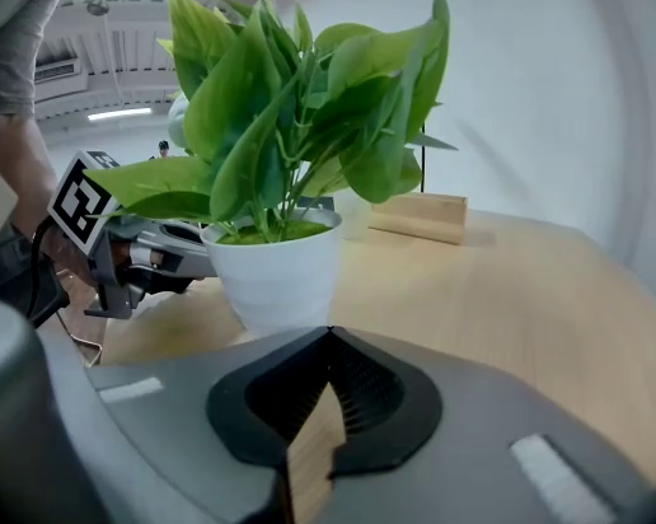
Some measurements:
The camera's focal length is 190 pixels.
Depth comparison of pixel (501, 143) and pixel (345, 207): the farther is pixel (501, 143).
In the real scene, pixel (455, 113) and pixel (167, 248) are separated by 93 centimetres, point to point.
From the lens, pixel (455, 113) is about 53 centimetres away.
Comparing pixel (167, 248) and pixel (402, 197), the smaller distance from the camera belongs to pixel (167, 248).
